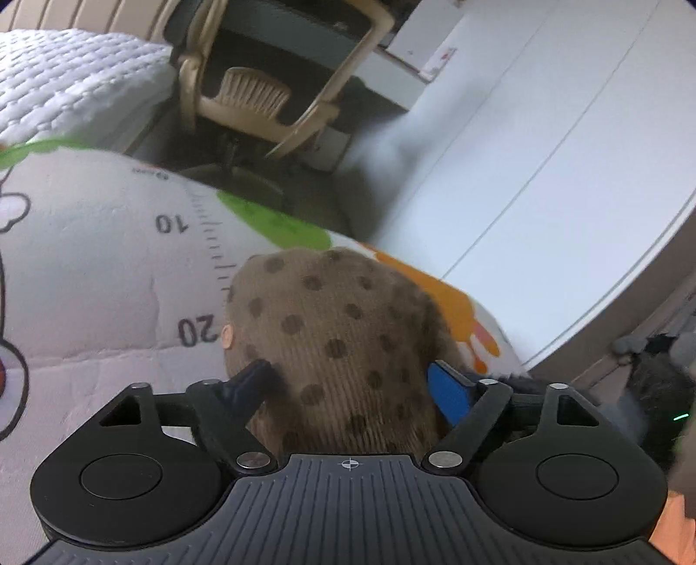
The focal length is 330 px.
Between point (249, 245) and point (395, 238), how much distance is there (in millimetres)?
1034

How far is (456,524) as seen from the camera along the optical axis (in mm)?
41

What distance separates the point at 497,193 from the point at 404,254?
0.436 m

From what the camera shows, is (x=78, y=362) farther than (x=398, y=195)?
No

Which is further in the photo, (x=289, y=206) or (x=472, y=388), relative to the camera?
(x=289, y=206)

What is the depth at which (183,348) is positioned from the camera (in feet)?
0.633

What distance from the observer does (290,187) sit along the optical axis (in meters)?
1.584

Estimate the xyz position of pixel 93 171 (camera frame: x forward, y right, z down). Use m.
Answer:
(0.219, -0.243, -0.110)

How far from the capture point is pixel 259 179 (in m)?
1.224

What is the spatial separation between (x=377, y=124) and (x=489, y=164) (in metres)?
0.893

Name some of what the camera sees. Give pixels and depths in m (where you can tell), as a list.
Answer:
- white quilted bed (65,87)
- white wall (543,152): 0.714 m
- beige office chair (260,87): 0.745 m
- white printed play mat (87,270): 0.170 m

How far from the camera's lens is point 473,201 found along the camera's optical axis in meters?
0.932

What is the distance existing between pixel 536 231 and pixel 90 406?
887 mm

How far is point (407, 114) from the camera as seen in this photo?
1.342 meters

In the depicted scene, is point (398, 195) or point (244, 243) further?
point (398, 195)

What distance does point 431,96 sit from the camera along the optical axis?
1201mm

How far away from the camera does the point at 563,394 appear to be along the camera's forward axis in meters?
0.076

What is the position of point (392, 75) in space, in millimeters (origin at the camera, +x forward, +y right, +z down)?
(1182, 189, -924)
